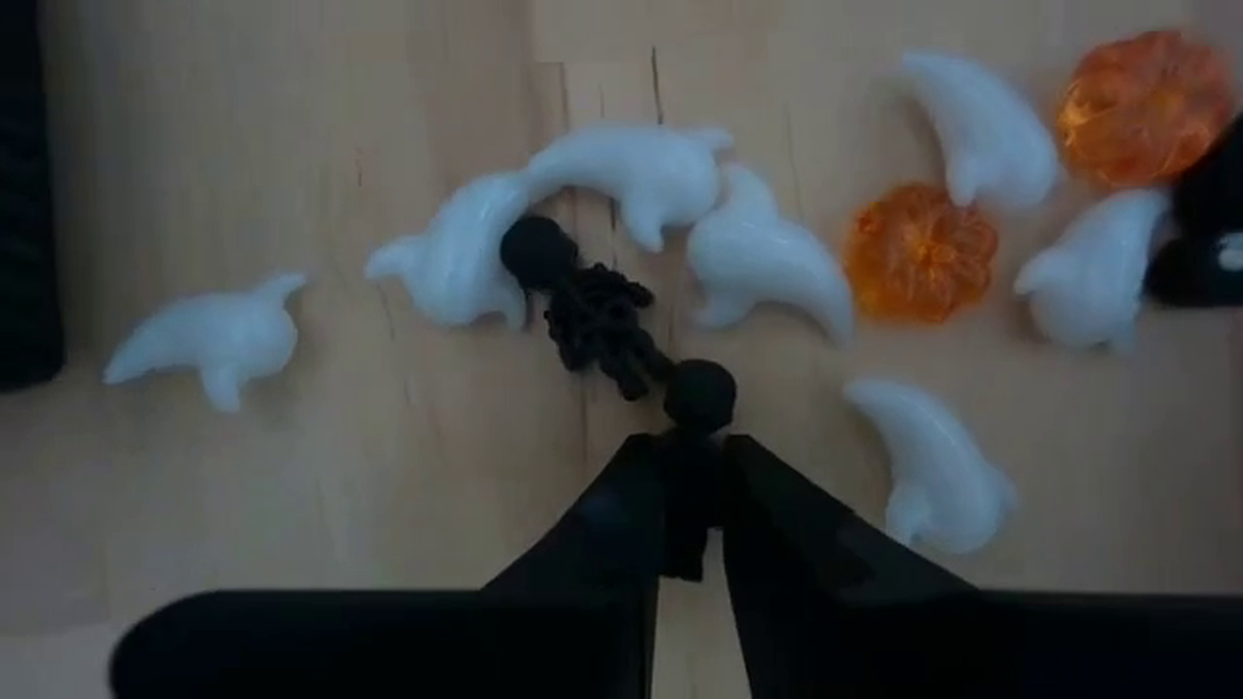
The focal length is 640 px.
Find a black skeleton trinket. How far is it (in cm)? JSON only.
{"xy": [606, 319], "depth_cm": 10.1}
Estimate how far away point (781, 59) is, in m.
0.110
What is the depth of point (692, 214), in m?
0.100
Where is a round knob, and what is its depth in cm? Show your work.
Pixel: (702, 397)
Edges: (694, 434), (706, 360)
Size in the image = √((706 − 694)² + (434 − 360)²) = 75 px
Real size ≈ 1.2 cm
Distance from the camera = focal length × real size ÷ size in the image = 640 × 1.2 ÷ 75 = 10.2 cm
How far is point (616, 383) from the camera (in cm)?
11.0
